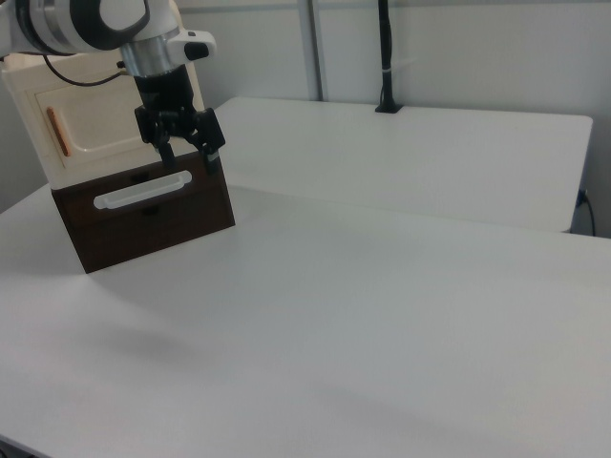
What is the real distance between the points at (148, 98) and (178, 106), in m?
0.04
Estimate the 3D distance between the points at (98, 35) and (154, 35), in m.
0.10
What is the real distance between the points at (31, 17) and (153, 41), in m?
0.15
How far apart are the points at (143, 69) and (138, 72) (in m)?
0.01
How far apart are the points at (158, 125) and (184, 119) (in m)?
0.05
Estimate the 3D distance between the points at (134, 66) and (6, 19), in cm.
16.0
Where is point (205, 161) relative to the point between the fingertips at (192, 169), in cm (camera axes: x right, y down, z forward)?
2.9, -0.7, -4.5
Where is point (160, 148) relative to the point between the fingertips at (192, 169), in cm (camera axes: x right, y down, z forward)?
-5.0, -3.4, 0.0
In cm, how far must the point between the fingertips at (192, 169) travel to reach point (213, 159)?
6.1
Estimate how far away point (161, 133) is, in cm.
88.7
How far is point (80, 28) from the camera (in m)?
0.68
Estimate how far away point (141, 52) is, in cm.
78.0
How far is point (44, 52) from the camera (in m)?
0.75
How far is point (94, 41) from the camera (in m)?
0.69
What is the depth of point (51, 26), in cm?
69.3
